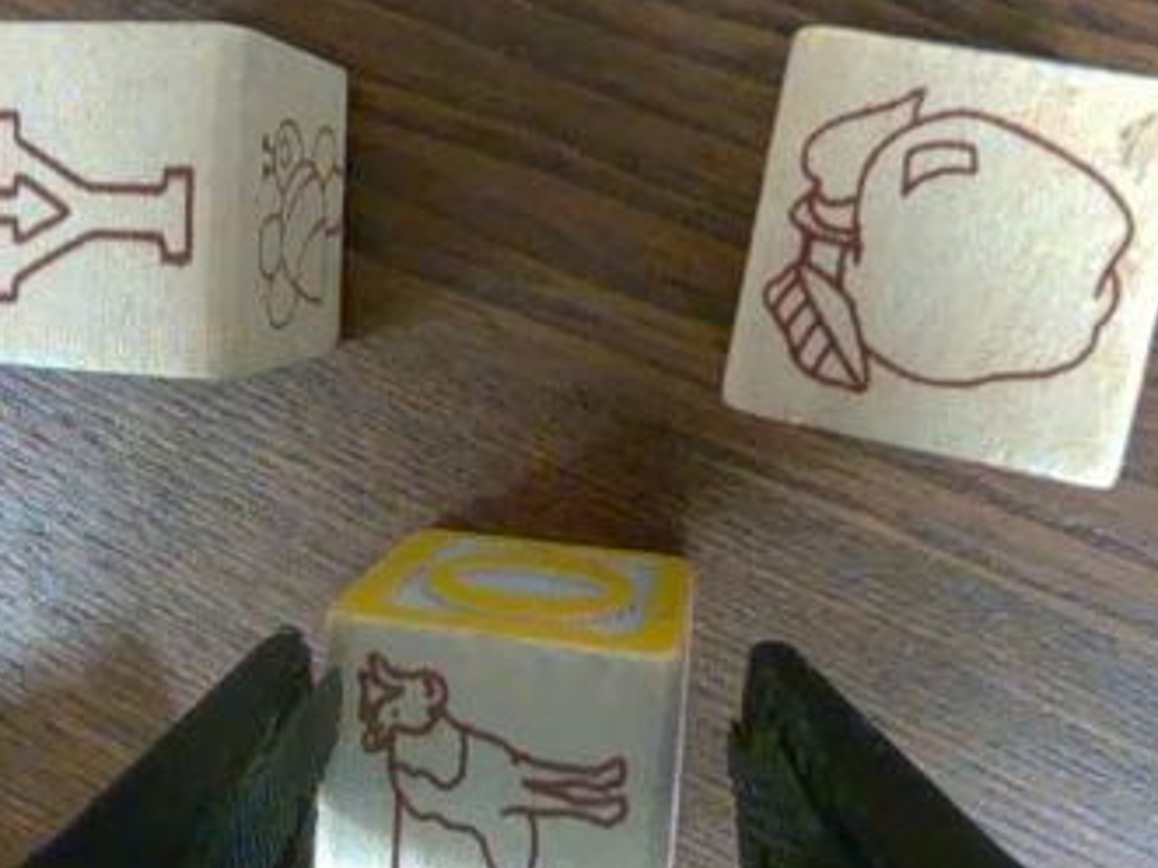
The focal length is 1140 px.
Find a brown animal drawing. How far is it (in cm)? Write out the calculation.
Location: (474, 789)
Edge pixels: (390, 784), (624, 784)
Apparent size = 624 - 390 = 234 px
True size ≈ 1.9 cm
Depth = focal length · true size / apparent size = 1140 · 1.9 / 234 = 9.3 cm
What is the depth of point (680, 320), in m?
0.119
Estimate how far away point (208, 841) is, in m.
0.065
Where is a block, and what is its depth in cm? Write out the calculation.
Location: (977, 173)
Edge pixels: (919, 450), (1002, 56)
Apparent size = √((1002 - 919)² + (450 - 56)²) = 403 px
True size ≈ 3.0 cm
Depth = focal length · true size / apparent size = 1140 · 3.0 / 403 = 8.5 cm
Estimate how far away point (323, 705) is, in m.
0.092
